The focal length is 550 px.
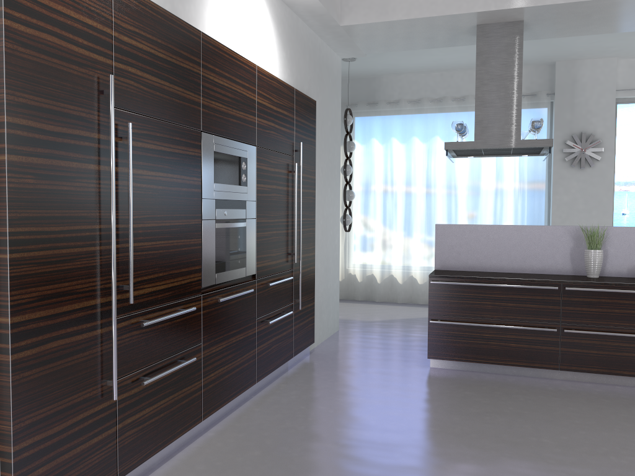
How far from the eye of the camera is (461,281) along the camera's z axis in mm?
4850

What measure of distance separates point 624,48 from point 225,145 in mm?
5863

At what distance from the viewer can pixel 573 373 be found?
15.3ft

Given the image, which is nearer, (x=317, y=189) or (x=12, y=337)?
(x=12, y=337)

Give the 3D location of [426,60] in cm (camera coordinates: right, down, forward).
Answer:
(150, -244, 756)

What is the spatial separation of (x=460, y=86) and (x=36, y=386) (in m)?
7.34

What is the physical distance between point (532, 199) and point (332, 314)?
11.7ft

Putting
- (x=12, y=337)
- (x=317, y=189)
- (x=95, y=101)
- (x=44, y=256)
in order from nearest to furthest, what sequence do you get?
(x=12, y=337), (x=44, y=256), (x=95, y=101), (x=317, y=189)

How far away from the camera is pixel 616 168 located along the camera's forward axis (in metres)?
7.65

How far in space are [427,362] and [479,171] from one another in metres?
3.82

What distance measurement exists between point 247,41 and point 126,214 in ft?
6.39

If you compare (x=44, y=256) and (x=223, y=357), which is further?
(x=223, y=357)

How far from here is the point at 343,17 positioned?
17.3ft

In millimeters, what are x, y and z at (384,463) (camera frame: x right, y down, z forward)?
(379, 1271, 3101)

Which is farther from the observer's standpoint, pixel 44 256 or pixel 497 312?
pixel 497 312

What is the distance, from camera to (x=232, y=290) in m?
3.78

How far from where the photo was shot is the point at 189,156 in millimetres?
3220

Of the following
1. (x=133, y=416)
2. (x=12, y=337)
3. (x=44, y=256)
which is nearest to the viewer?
(x=12, y=337)

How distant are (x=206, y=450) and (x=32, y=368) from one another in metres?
1.39

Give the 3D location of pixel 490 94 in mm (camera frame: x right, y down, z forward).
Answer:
(1638, -1361, 5215)

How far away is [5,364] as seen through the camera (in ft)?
6.80

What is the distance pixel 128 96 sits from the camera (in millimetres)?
2684

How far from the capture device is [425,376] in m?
4.74
